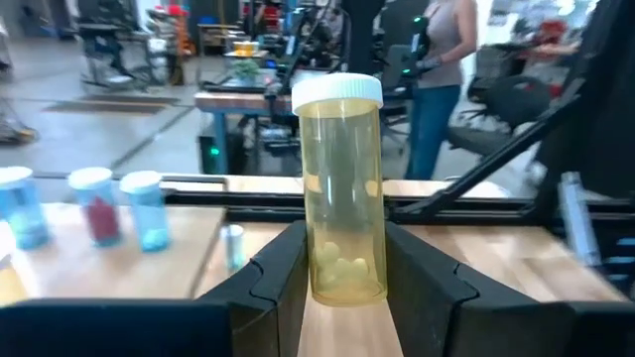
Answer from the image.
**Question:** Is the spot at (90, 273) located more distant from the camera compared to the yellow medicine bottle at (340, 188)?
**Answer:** Yes

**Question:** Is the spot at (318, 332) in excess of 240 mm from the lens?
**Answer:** Yes

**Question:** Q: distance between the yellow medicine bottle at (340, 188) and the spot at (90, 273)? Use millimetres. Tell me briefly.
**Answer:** Roughly 231 mm.

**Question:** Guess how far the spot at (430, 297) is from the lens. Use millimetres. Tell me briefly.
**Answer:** 69 mm or so.

